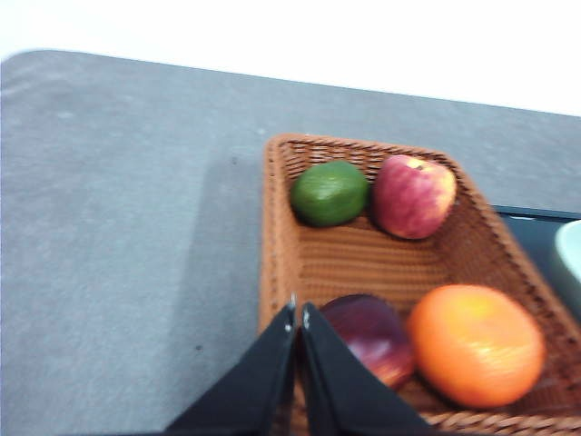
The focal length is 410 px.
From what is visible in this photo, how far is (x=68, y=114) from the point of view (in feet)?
1.663

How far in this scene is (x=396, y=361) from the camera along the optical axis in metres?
0.224

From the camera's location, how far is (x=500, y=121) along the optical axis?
0.706 m

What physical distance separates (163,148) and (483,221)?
34.9 cm

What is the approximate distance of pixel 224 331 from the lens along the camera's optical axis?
296 millimetres

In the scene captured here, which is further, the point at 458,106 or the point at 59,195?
the point at 458,106

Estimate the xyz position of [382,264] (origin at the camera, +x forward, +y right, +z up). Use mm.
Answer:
(360, 70, -41)

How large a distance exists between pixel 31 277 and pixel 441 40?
0.665 m

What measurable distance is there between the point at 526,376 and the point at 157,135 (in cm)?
44.4

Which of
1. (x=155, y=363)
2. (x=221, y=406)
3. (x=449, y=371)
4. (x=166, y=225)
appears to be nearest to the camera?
(x=221, y=406)

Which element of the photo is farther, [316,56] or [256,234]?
[316,56]

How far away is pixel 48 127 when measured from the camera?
47.9cm

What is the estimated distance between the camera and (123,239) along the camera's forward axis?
354mm

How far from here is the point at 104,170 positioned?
429mm

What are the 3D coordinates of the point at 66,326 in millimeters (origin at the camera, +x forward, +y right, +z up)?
(281, -160, -74)

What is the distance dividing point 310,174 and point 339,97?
0.368m

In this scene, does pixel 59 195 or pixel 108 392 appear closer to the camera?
pixel 108 392

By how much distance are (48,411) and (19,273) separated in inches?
4.74

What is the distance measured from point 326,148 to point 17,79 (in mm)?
454

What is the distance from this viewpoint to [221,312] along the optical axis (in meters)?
0.309

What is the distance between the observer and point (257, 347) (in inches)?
3.86

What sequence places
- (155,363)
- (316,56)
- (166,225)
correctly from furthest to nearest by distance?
(316,56) → (166,225) → (155,363)

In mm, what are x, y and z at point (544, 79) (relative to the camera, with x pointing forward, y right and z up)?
(738, 431, 246)
